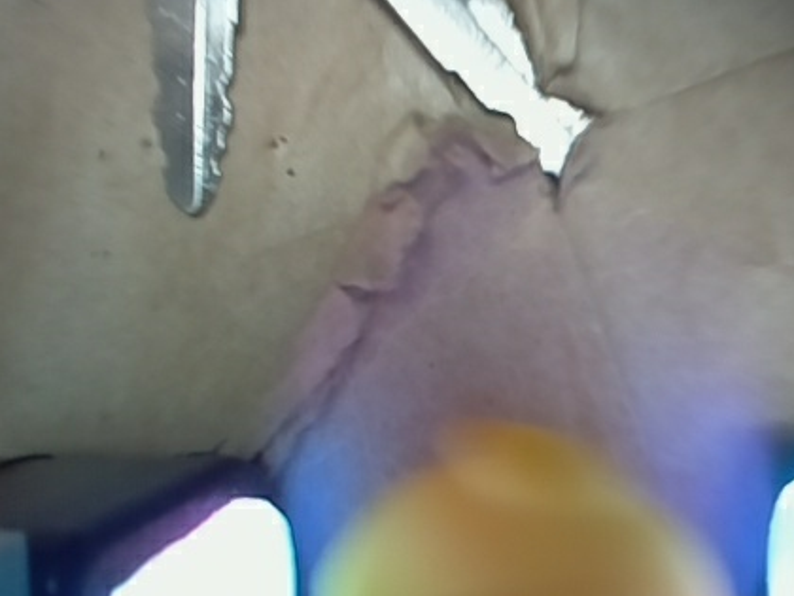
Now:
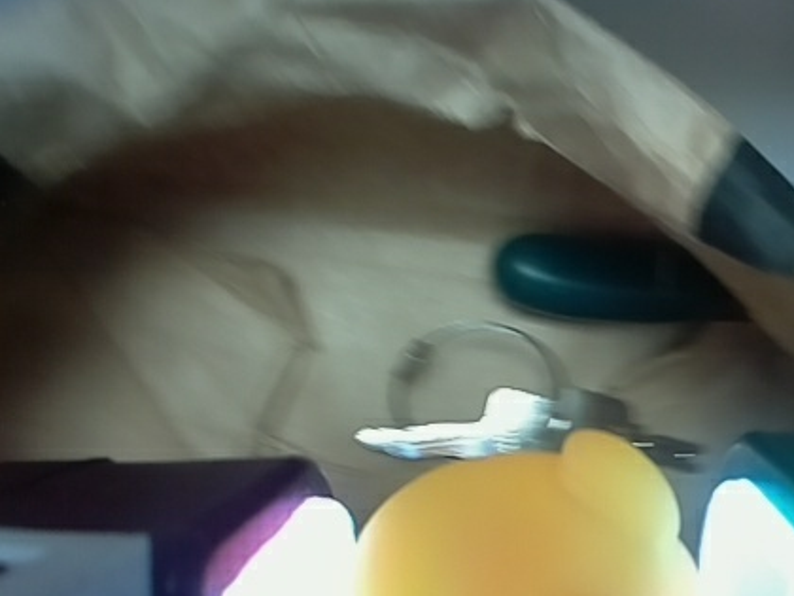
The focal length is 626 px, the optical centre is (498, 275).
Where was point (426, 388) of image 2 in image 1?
out of view
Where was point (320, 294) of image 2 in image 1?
out of view
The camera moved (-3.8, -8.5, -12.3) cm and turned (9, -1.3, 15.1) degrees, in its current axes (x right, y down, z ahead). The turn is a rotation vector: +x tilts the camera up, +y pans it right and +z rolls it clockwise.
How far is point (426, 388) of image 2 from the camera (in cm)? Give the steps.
Match in image 1: out of view, so can't triangulate
Estimated depth: about 19.6 cm
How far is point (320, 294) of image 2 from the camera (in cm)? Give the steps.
Match in image 1: out of view, so can't triangulate
Estimated depth: about 19.9 cm
